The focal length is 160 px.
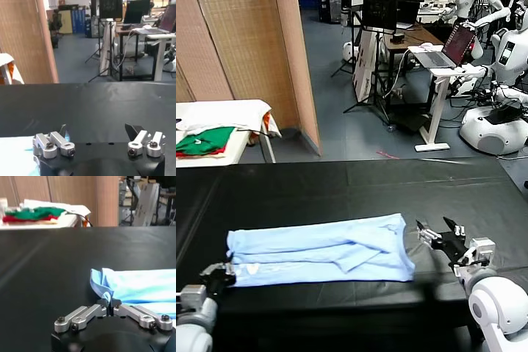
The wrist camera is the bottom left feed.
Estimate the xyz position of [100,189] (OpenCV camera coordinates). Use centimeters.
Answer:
(13.8, -80.6, 168.6)

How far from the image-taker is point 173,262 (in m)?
0.363

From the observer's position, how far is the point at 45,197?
5.418 ft

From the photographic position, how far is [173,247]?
425 mm

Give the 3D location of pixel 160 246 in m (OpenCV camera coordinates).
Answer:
(0.213, -0.052, 0.446)

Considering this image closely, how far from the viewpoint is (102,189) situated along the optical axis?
1.670 metres

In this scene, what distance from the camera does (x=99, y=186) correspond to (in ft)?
5.527

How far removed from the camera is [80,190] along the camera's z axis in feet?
5.538

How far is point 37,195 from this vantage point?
5.478 ft

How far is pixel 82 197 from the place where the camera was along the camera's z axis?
171.4 cm

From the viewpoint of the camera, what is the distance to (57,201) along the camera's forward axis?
5.420ft

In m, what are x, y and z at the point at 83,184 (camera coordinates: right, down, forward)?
(-0.046, -0.848, 1.685)
